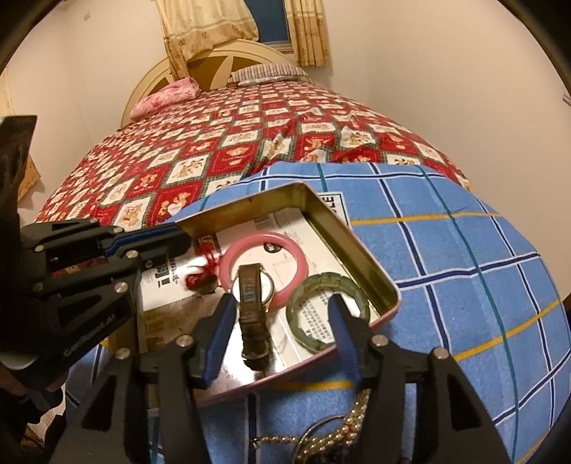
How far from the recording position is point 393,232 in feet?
0.677

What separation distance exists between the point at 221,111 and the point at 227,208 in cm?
80.6

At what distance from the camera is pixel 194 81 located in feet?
4.746

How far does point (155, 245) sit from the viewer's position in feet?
0.402

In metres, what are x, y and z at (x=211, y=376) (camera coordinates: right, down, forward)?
(-0.025, 0.048, 0.067)

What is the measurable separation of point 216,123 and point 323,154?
0.473 metres

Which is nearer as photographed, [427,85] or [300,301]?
[300,301]

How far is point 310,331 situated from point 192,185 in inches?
11.89

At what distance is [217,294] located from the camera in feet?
0.593

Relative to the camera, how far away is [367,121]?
479 millimetres

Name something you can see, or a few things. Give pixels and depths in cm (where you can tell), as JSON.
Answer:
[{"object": "red bear-print quilt", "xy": [249, 150], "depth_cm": 37.9}, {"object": "cloth", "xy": [464, 267], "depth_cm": 16.1}, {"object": "pink bangle", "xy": [296, 253]}, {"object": "green bangle", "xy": [314, 285]}, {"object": "brown-strap watch", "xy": [251, 303], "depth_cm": 15.0}, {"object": "open metal tin", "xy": [371, 264], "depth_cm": 14.2}]

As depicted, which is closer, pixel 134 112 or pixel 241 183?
pixel 241 183

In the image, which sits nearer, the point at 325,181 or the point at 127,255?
the point at 127,255

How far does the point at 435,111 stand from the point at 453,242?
1.447 metres

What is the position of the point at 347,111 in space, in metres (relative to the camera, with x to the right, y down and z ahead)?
(0.216, -0.412, 0.566)

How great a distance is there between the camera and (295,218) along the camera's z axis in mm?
230

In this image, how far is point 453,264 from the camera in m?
0.167

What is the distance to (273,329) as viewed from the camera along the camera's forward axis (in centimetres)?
15.8
